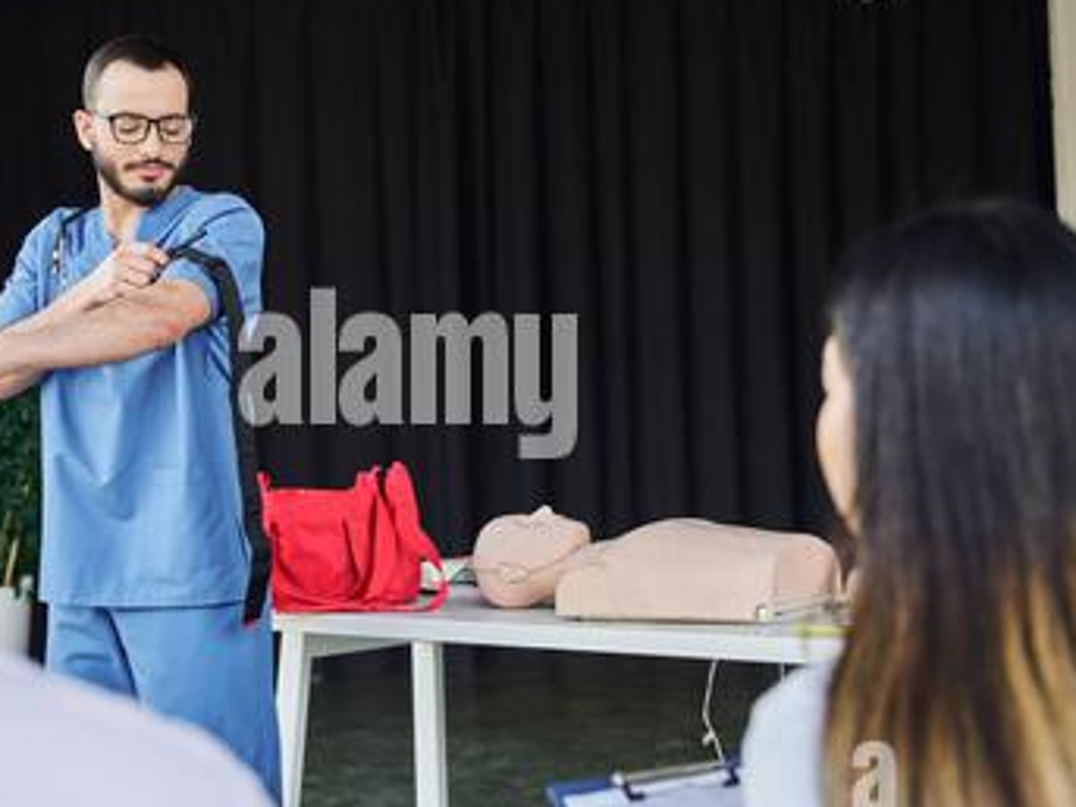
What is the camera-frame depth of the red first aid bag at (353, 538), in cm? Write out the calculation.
Opposite edges: (270, 578), (448, 578)
Real size across the view ≈ 27.8 cm
Size in pixels = 448 − 270 = 178 px
Focal length ≈ 1840 px
Distance = focal length × real size / size in pixels = 1840 × 27.8 / 178 = 287.4 cm
